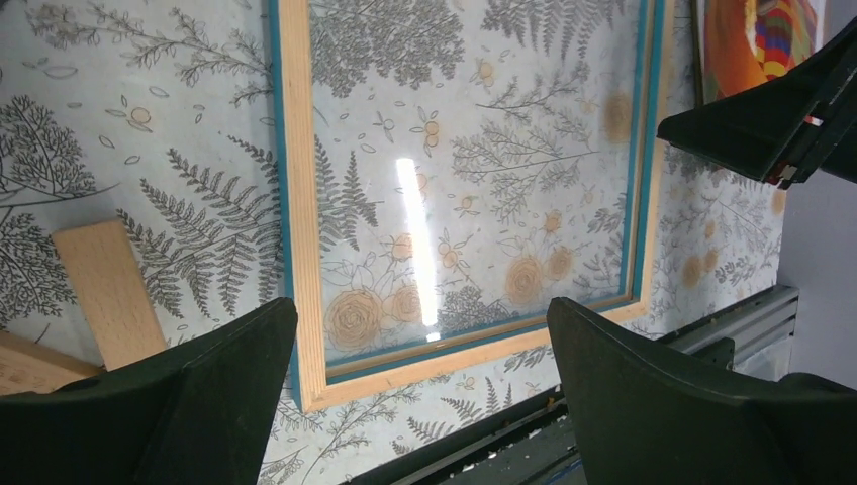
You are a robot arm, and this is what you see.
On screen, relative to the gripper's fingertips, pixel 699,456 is lower.
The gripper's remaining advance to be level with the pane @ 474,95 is 194 mm.
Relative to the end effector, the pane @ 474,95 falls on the right.
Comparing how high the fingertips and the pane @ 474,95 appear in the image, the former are lower.
